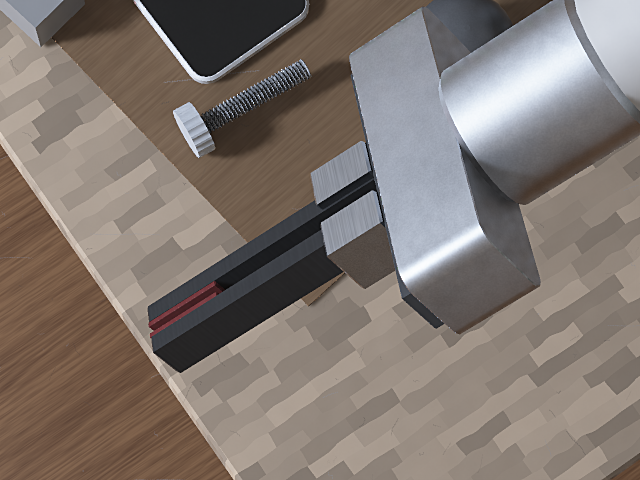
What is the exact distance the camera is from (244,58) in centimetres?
137.6

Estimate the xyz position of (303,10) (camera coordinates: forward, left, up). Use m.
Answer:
(1.381, 0.009, 0.124)

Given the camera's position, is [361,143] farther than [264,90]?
No

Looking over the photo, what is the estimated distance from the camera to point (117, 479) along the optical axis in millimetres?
2154

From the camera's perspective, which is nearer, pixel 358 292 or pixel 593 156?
pixel 593 156

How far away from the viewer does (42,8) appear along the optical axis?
53.18 inches

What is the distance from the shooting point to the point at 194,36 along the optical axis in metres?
1.376

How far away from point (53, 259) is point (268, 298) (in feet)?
3.907

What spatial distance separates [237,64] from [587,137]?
0.441 metres

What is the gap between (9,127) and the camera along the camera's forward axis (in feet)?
4.506

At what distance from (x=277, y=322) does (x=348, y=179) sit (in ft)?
1.134

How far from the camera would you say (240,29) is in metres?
1.378

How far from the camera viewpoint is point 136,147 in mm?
1372

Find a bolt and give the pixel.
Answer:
[234, 107]

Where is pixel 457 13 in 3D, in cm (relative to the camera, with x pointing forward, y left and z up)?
(133.3, -7.2, 11.9)

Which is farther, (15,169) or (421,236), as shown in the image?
(15,169)

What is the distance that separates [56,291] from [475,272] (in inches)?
50.15

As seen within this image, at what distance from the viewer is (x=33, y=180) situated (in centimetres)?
136.7
